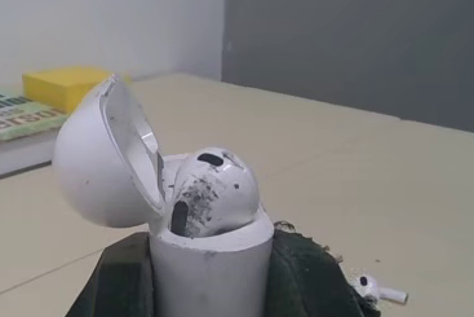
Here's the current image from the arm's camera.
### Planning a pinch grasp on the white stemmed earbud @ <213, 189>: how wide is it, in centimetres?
1.3cm

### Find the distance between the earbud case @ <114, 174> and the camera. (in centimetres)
7.2cm

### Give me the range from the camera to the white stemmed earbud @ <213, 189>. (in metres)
0.076m

